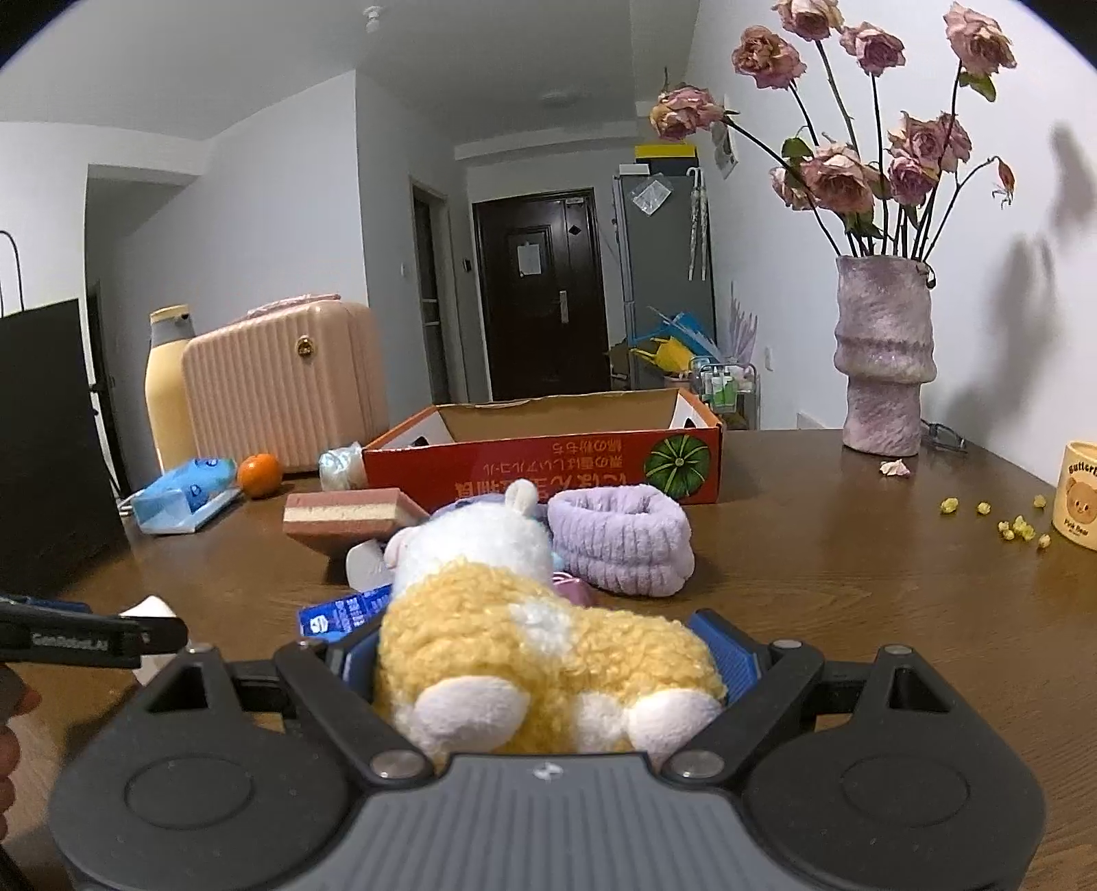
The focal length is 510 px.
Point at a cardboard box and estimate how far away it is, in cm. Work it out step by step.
Pixel: (660, 437)
Opposite edges: (363, 456), (720, 445)
Apparent span = √((720 − 363)² + (456 − 445)²) = 357 px
Real span ≈ 32.2 cm
Depth = focal length × real span / apparent span = 510 × 32.2 / 357 = 46.0 cm
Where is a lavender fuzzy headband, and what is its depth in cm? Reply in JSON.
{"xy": [622, 539], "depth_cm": 29.7}
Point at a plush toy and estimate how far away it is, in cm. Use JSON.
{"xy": [485, 660], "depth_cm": 9.3}
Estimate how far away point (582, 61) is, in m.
2.474
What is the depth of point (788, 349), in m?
1.542
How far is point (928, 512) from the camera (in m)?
0.369
